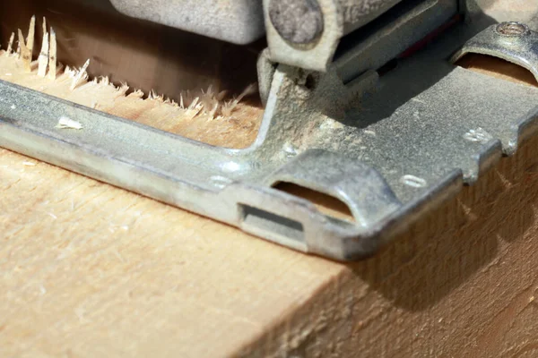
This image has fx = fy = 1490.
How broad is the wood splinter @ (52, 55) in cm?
0.2 centimetres
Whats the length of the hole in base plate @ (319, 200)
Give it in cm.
2.1 centimetres
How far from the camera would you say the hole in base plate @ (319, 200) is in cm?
36.9 centimetres
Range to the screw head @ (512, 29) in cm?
42.2 centimetres
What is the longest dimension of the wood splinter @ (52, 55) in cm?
1.6 centimetres
